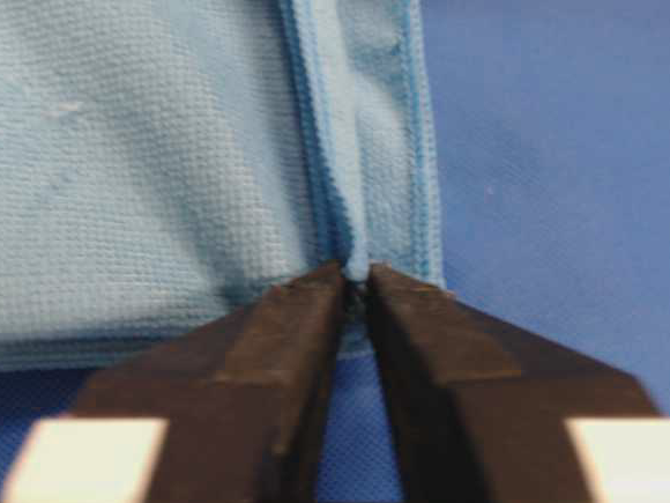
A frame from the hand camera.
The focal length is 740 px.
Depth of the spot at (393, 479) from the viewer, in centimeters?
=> roughly 16.8 centimeters
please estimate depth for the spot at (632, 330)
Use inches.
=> roughly 7.2 inches
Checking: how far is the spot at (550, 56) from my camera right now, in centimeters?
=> roughly 20.2 centimeters
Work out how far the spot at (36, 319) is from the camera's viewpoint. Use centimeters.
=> roughly 14.5 centimeters
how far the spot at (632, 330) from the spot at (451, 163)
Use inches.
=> roughly 2.4 inches
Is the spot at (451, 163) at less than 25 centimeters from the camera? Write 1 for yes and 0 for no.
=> 1
